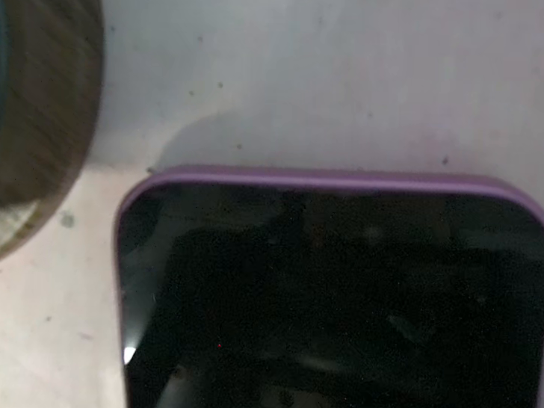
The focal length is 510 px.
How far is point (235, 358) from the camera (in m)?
0.086
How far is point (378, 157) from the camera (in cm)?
8.7
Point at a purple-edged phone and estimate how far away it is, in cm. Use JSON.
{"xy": [335, 306], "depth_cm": 8.2}
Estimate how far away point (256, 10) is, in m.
0.083
